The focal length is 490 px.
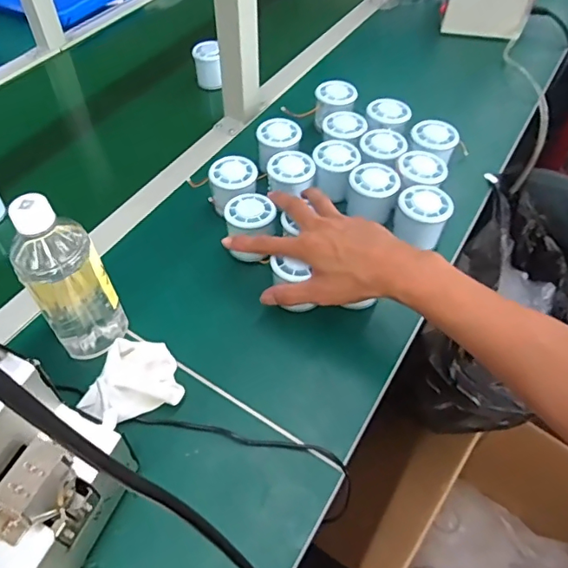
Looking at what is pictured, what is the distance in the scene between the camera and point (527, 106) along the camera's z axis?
2.549 feet

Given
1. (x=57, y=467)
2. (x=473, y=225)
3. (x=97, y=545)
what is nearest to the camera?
(x=57, y=467)

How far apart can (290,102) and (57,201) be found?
553 millimetres

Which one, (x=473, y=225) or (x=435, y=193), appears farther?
(x=473, y=225)

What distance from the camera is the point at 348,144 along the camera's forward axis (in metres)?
0.611

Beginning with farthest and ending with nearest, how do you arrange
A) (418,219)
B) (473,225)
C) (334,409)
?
(473,225) → (418,219) → (334,409)

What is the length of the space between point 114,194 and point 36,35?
0.340 meters

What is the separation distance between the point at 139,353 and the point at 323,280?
0.623 ft

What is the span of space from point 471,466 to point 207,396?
862mm

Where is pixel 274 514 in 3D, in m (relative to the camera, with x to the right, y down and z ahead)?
(-0.009, 0.189, 0.419)

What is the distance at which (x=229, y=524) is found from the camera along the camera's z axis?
1.355 ft

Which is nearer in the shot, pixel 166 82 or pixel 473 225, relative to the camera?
pixel 473 225

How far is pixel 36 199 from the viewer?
1.203ft

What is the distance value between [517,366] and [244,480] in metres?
0.240

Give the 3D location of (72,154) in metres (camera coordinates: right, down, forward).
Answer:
(-0.448, -0.273, 0.992)

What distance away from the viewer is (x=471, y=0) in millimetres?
839

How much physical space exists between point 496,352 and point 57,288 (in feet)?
1.204

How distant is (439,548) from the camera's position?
3.405ft

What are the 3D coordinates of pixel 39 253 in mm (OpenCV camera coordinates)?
(-202, -25, 389)

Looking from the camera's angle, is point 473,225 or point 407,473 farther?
point 407,473

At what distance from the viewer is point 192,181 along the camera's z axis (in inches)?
25.00

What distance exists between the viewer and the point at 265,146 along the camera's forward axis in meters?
0.622

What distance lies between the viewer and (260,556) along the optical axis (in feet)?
1.314
